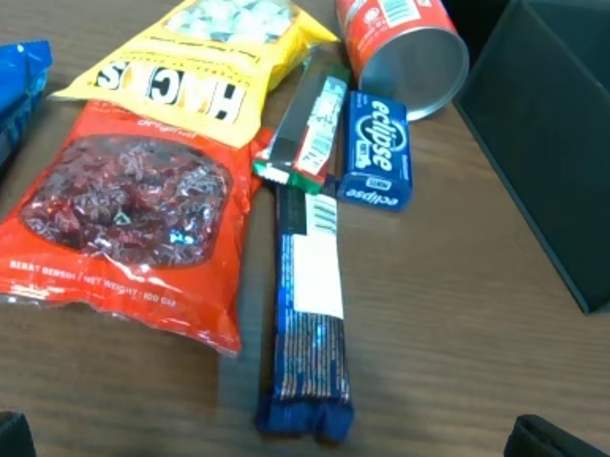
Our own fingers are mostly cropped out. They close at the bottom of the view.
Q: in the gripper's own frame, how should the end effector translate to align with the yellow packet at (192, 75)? 39 millimeters to the left and 40 millimeters up
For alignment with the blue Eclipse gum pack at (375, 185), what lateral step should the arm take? 61 millimeters to the right
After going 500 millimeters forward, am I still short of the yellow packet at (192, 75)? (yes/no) No
